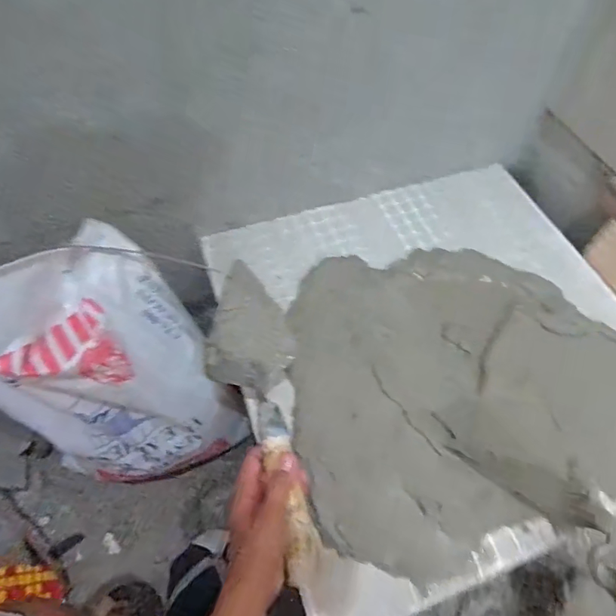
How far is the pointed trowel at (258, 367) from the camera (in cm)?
54.8
